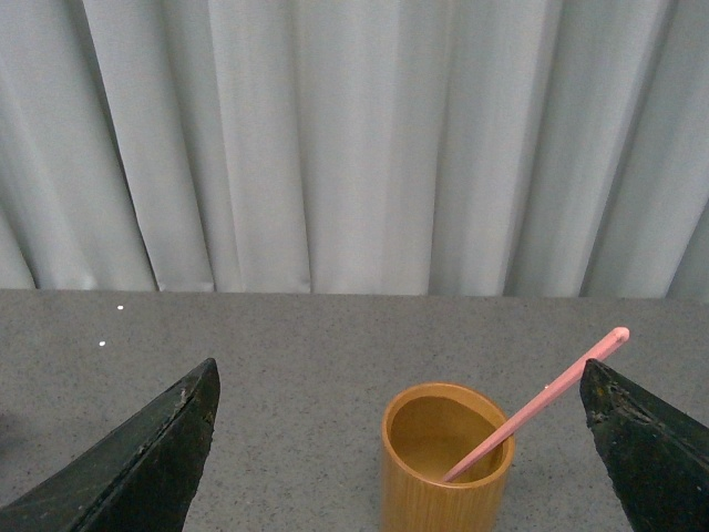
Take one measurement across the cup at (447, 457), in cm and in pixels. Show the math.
True size ≈ 7.8 cm
Edge pixels: (382, 456), (512, 458)
Size in the image = √((512 − 382)² + (458 − 456)²) = 130 px
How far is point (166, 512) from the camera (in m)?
0.08
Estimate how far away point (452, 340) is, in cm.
54.5
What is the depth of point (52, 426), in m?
0.43
